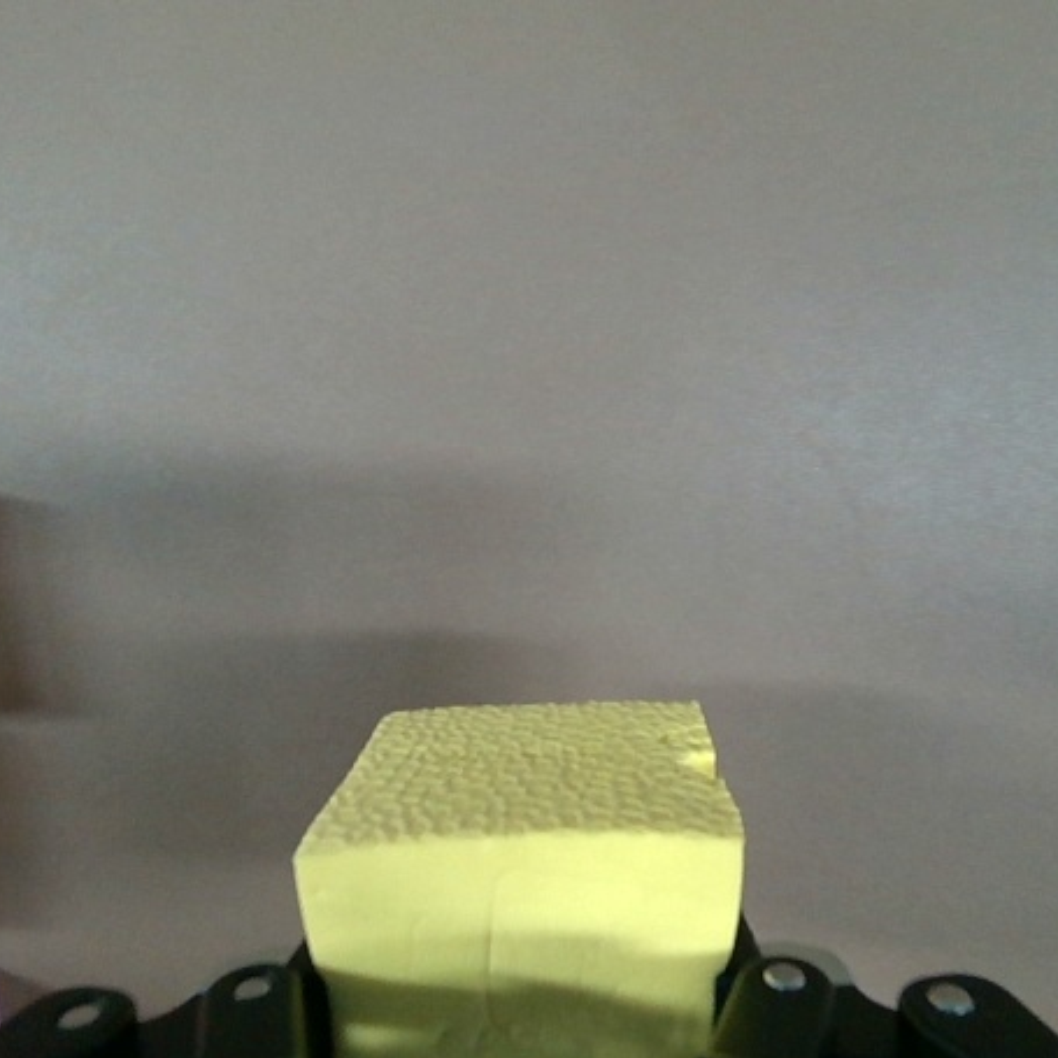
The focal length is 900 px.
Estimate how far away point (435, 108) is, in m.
0.252
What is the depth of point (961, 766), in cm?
27.0
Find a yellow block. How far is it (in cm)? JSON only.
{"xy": [519, 870], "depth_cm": 11.2}
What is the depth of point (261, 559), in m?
0.265
